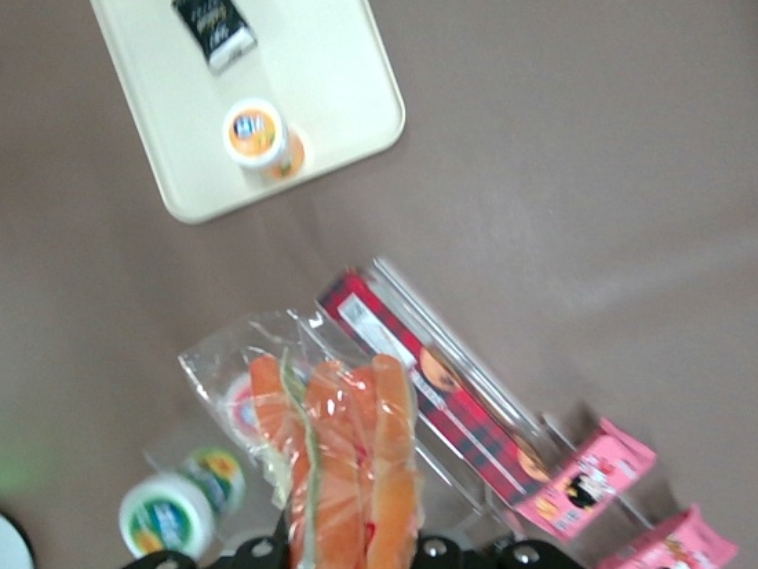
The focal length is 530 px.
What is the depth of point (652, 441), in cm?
52.5
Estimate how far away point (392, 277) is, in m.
0.538
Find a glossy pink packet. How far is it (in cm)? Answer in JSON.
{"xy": [612, 460], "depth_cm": 46.3}
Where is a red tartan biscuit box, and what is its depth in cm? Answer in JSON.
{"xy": [451, 409], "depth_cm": 43.0}
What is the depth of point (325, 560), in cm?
10.7
